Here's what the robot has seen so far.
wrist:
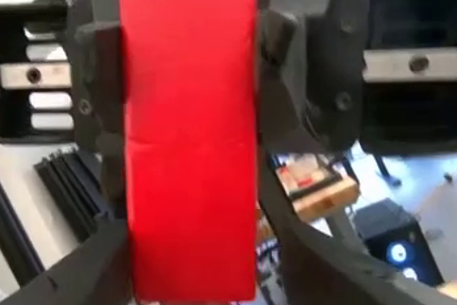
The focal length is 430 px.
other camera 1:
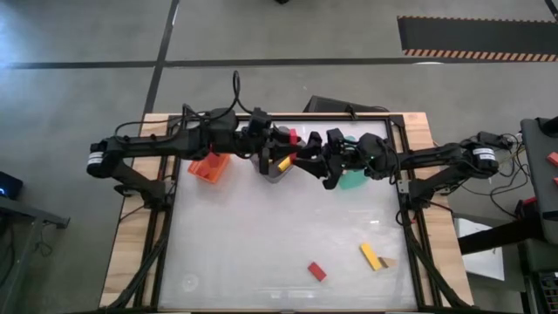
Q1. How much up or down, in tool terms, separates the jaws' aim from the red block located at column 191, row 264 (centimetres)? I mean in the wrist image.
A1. 0.1 centimeters down

